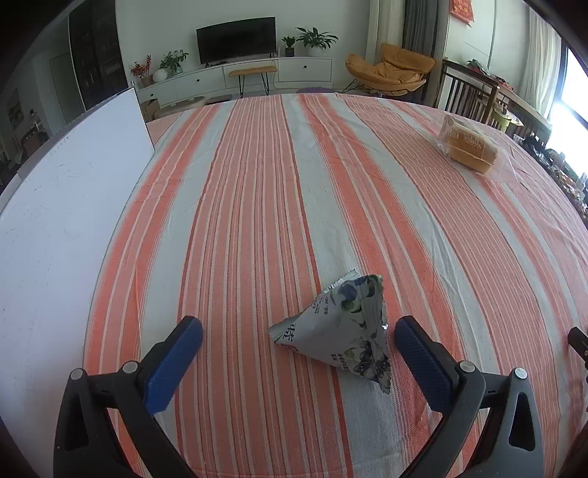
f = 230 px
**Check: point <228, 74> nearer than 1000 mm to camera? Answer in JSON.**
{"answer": false}

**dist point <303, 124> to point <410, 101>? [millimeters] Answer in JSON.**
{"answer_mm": 2428}

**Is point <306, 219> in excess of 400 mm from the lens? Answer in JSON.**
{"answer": false}

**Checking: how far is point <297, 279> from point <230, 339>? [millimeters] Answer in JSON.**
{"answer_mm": 50}

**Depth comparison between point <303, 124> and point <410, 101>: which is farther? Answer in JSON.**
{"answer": "point <410, 101>"}

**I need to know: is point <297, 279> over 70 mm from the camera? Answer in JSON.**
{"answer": true}

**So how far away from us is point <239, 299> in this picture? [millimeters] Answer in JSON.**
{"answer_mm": 121}

